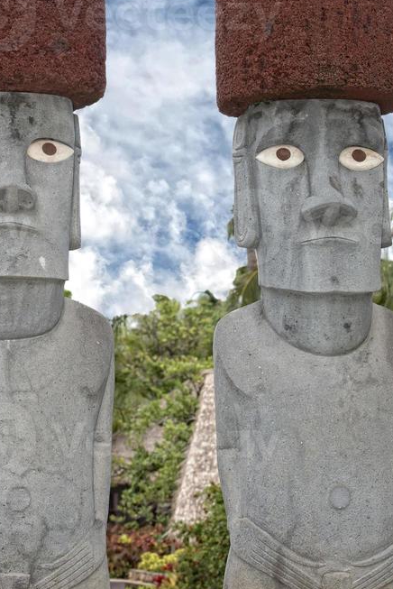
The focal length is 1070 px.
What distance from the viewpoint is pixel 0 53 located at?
17.3ft

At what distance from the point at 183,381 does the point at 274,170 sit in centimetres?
1204

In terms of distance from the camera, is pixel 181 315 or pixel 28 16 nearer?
pixel 28 16

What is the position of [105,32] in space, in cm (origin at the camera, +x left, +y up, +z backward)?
(49, 139, -560)

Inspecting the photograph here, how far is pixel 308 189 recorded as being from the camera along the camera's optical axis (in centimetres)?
540

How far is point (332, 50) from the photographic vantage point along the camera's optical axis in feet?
17.5

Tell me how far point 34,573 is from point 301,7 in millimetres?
3113

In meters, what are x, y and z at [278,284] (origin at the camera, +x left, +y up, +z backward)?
(-0.42, 0.05, -5.42)

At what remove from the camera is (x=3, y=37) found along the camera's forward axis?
528cm

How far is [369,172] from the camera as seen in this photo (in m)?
5.48

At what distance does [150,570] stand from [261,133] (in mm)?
7558

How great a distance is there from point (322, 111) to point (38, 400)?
206 centimetres

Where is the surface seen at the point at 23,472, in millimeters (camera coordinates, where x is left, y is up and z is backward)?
(851, -875, -5295)

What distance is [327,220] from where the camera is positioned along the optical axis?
5344mm

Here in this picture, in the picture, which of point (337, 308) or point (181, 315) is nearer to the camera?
point (337, 308)

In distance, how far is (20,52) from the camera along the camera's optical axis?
5287 mm

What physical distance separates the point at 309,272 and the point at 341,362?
1.63ft

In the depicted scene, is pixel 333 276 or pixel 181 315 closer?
pixel 333 276

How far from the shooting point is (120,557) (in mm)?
15932

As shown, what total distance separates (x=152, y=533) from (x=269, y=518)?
10.3 metres

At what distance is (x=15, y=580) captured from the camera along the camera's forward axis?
5.22 metres
